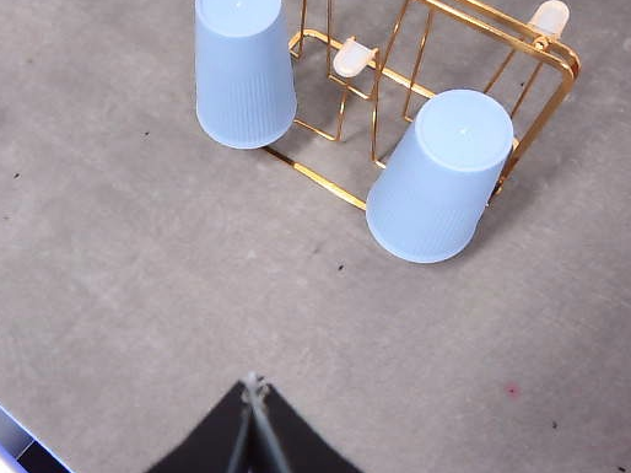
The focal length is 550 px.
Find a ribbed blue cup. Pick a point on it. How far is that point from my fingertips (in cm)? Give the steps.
Where the fingertips would meet: pixel (262, 419), depth ≈ 12.3 cm
Ribbed blue cup: pixel (246, 101), depth ≈ 39.5 cm
Forward = object depth − fingertip depth = 39.5 − 12.3 = 27.2 cm
Right of the fingertips ≈ -0.9 cm
Down from the fingertips ≈ -16.2 cm
Distance = √(forward² + right² + down²) = √(27.2² + (-0.9)² + (-16.2)²) = 31.7 cm
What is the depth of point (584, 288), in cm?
44.0
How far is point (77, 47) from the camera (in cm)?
53.7
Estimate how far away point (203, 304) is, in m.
0.454
